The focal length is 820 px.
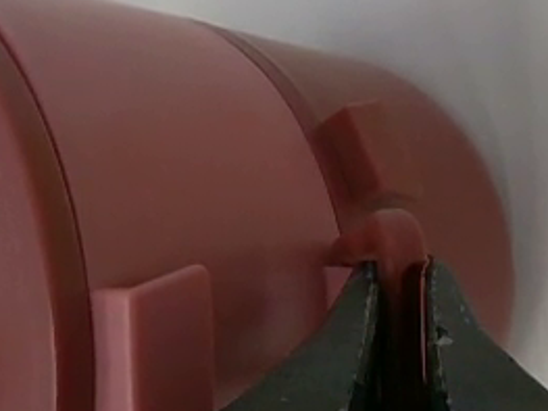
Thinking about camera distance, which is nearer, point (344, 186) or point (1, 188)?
point (1, 188)

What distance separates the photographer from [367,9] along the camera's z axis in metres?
0.28

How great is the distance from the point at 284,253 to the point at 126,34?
0.165 feet

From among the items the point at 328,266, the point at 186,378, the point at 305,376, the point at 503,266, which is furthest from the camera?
the point at 503,266

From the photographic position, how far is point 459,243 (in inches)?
8.57

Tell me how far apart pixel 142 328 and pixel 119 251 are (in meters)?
0.01

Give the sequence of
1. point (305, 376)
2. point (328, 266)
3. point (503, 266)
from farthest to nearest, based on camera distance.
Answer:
1. point (503, 266)
2. point (328, 266)
3. point (305, 376)

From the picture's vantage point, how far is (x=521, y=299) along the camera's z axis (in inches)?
9.74

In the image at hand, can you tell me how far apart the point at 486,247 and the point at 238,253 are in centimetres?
11.3

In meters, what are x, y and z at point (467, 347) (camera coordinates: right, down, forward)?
(0.025, 0.019, 0.106)

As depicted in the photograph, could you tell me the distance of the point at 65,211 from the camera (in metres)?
0.13

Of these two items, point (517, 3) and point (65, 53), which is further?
point (517, 3)

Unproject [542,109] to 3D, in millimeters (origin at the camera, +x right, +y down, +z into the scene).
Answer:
(82, -29, 241)

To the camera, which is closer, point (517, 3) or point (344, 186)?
point (344, 186)

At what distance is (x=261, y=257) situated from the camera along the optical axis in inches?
5.66

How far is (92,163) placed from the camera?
0.13 meters

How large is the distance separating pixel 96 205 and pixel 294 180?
0.04 metres

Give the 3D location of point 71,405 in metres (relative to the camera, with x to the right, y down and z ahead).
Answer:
(-0.028, 0.028, 0.124)

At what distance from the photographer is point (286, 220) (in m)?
0.15

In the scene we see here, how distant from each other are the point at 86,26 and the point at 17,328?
5.4cm

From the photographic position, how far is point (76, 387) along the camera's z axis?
0.12 metres

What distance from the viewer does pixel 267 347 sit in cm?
14.2

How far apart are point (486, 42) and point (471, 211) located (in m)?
0.06
